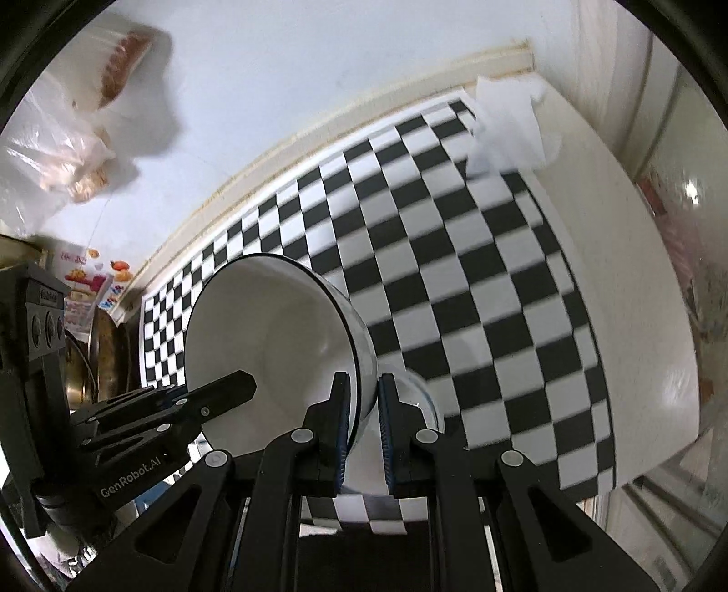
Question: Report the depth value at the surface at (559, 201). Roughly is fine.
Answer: About 0.24 m

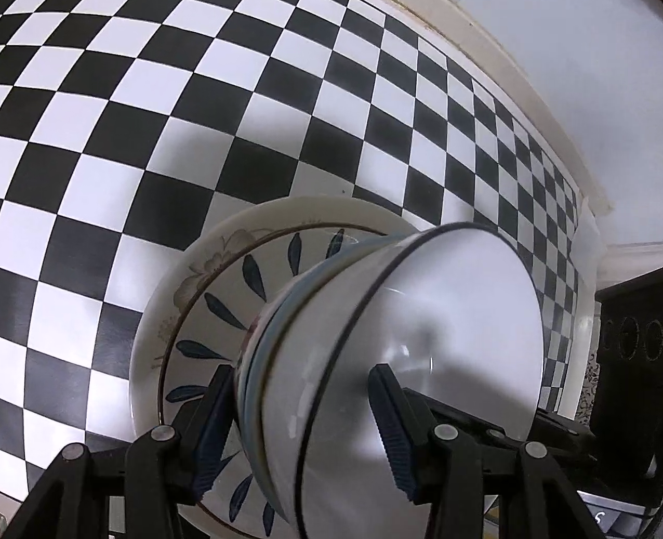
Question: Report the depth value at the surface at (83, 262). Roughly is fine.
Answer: About 0.13 m

